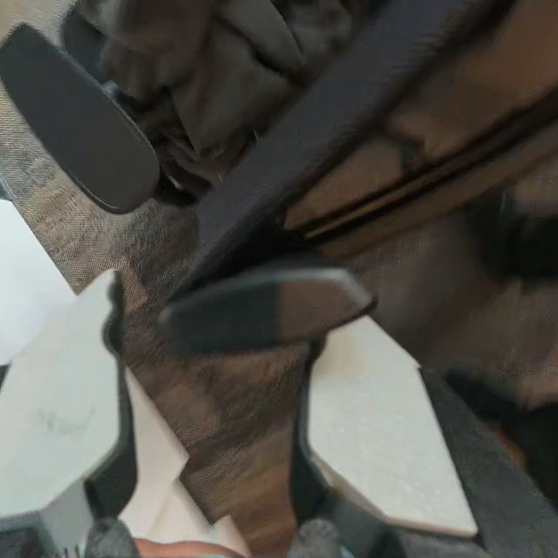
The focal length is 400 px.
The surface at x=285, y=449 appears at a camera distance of 110.5 centimeters.
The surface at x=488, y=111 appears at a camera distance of 10.2 centimeters.
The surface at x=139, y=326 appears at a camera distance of 110.1 centimeters.
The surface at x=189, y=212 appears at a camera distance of 107.8 centimeters.
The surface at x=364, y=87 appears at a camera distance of 6.7 centimeters.
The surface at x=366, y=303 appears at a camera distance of 8.3 centimeters.
